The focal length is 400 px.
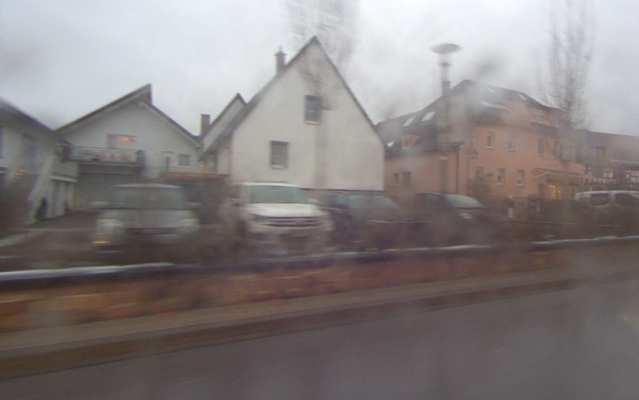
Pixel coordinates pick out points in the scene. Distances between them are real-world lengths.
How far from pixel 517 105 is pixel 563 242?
30175 mm

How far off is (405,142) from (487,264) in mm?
28535

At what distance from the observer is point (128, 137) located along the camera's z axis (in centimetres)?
3614

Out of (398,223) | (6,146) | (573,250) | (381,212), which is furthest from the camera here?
(6,146)

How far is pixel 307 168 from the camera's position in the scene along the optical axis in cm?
2122

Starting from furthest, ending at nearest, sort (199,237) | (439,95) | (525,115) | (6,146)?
(525,115) → (6,146) → (439,95) → (199,237)

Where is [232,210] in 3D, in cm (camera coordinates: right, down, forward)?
(-119, 13, 564)

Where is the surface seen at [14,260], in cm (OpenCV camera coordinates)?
(-330, 62, 465)

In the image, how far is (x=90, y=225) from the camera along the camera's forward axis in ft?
17.0

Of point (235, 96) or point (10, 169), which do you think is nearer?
point (10, 169)

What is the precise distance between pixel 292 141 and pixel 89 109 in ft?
58.4

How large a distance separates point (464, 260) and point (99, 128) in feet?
104

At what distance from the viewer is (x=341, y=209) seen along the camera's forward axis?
5.96m

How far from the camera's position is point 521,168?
31.5 metres

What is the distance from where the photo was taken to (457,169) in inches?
1116

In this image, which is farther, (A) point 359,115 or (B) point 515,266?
(A) point 359,115

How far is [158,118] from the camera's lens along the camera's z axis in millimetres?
32675

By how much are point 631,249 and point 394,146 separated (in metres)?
28.1

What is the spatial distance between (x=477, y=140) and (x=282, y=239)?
2624cm

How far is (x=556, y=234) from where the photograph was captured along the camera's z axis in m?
8.32

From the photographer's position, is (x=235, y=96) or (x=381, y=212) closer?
(x=381, y=212)

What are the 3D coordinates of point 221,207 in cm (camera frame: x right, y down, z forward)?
(-133, 10, 560)

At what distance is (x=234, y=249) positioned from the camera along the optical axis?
5422 millimetres
